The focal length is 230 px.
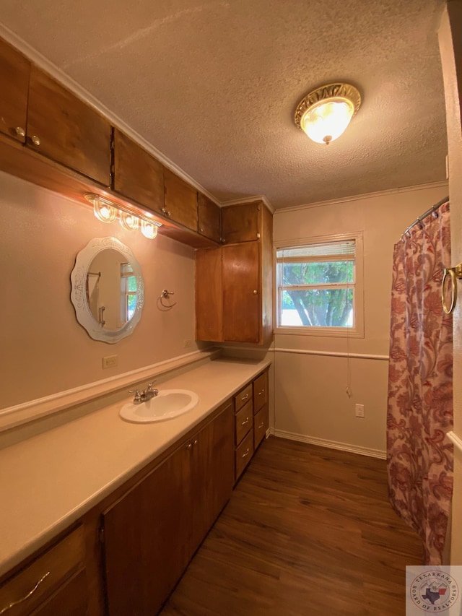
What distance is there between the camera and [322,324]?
248 cm

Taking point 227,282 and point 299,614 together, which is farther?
point 227,282

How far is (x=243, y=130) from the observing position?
1.38m

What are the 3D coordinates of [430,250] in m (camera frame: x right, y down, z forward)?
(1.06, -0.30, 1.24)

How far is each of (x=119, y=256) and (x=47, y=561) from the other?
4.75 ft

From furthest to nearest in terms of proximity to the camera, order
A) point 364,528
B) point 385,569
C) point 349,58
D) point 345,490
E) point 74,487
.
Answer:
point 345,490 > point 364,528 > point 385,569 > point 349,58 > point 74,487

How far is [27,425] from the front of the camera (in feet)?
3.54

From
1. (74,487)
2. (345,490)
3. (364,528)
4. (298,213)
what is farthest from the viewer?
(298,213)

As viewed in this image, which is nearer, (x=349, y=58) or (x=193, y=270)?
(x=349, y=58)

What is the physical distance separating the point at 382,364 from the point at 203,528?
195 cm

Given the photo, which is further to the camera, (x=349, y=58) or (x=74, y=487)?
(x=349, y=58)

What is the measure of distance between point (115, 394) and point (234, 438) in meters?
0.93

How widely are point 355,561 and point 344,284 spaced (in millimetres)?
2034

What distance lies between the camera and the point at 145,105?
1.20m

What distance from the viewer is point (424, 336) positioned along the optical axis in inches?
48.6

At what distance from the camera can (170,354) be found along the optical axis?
6.82ft

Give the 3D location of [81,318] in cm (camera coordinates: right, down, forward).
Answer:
(-87, 6, 136)

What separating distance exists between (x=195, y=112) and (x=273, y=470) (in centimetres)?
269

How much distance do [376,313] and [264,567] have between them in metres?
2.06

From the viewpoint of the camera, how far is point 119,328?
1592 millimetres

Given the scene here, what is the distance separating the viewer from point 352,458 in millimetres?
2230

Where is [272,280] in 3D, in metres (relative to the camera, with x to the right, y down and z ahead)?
(0.46, -0.31, 2.59)

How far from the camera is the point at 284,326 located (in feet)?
8.61
